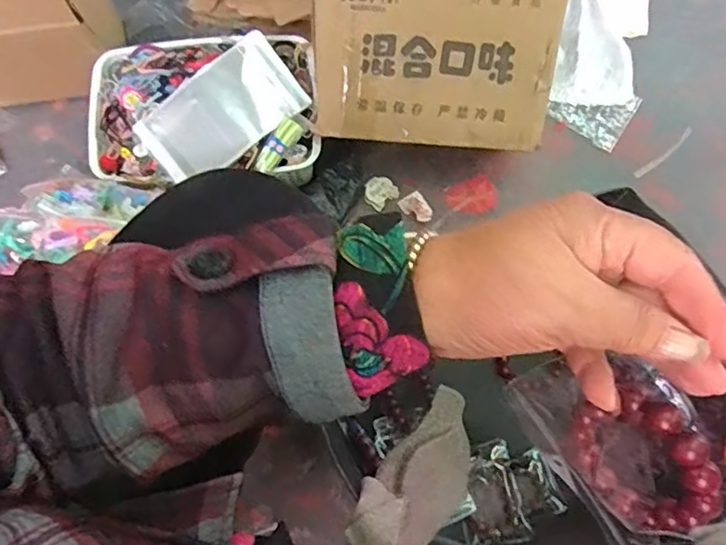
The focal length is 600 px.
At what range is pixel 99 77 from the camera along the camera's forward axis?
0.793 meters

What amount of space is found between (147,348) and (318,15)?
21.44 inches

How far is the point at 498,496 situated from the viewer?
745 mm

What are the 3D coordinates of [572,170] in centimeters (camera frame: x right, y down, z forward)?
(29.6, -14.4, 86.0)

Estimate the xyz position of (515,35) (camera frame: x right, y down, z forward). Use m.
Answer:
(0.172, -0.267, 0.689)

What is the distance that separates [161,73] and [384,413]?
51.1 cm

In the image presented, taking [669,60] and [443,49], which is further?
[669,60]

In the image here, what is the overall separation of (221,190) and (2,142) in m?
0.694

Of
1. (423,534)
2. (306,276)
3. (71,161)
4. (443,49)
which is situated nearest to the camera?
(306,276)

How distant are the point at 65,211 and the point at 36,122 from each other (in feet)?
1.112

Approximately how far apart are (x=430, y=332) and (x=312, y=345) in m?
0.047

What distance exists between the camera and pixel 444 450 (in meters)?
0.685

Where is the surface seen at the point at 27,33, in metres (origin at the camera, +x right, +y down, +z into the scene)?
(-0.426, -0.301, 0.759)

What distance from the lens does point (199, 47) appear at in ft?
2.604

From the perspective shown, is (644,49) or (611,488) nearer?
(611,488)

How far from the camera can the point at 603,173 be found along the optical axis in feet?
2.793

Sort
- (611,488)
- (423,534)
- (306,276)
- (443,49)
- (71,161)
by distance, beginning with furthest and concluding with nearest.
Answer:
(71,161)
(443,49)
(423,534)
(611,488)
(306,276)

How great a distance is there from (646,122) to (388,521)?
660 millimetres

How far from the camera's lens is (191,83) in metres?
0.736

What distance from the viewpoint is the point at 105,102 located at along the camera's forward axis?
2.586ft

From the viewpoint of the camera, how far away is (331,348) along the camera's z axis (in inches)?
9.30

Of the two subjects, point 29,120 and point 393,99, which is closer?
point 393,99

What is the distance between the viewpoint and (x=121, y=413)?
251 mm
